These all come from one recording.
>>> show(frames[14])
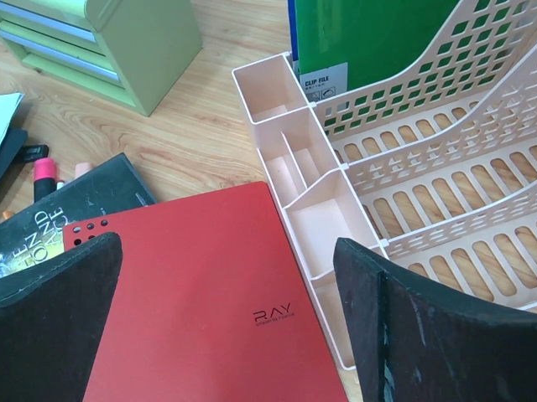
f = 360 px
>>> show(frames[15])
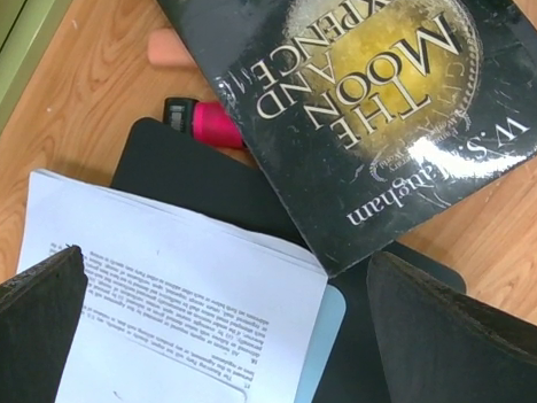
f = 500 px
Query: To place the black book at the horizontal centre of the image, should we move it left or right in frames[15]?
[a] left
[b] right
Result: [a]
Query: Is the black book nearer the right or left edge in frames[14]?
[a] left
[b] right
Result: [a]
